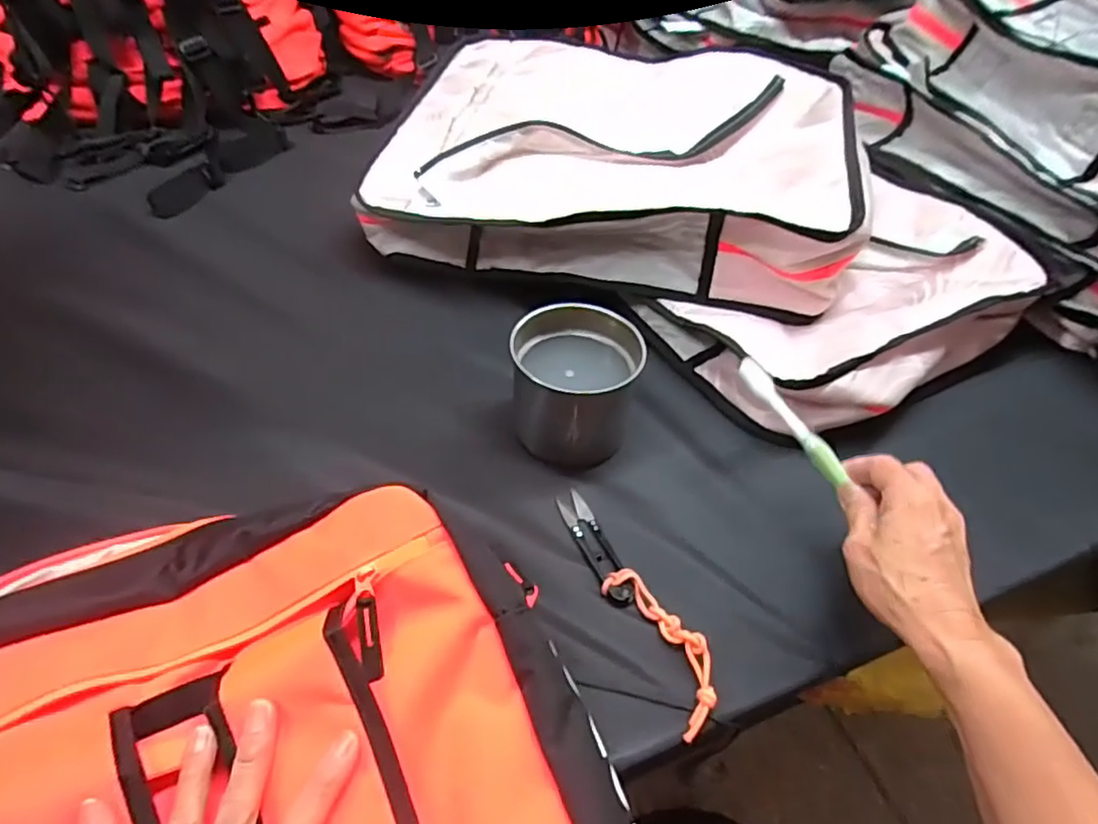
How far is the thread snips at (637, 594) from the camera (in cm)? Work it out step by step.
Opposite edges: (570, 489), (703, 728)
Real span ≈ 19.0 cm
Span in the image = sqrt((703 - 570)^2 + (728 - 489)^2) = 274 px
Focal length ≈ 630 px
Distance = focal length * real span / span in the image = 630 * 19.0 / 274 = 43.7 cm
